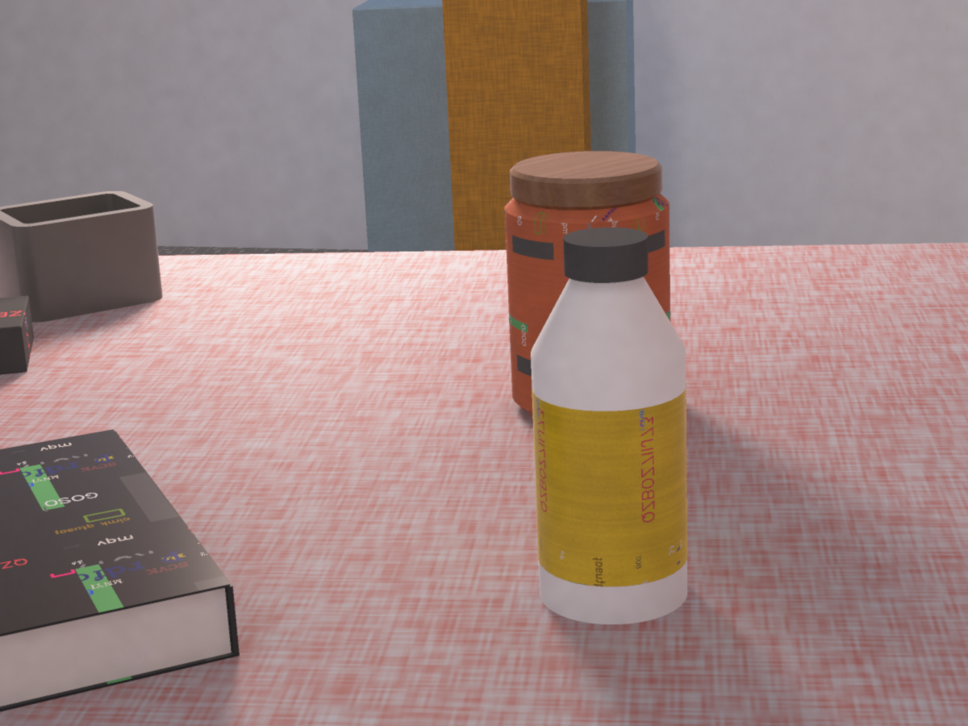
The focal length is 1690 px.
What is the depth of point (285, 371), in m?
0.926
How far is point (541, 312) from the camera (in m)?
0.804
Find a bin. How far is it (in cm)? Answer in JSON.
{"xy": [80, 254], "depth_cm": 104.8}
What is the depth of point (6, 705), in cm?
57.3
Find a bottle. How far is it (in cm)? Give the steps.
Pixel: (610, 439)
Opposite edges: (605, 227), (614, 623)
Apparent size = √((614 - 605)² + (623 - 227)²) = 396 px
Real size ≈ 14.3 cm
Depth = focal length × real size / apparent size = 1690 × 14.3 / 396 = 61.0 cm
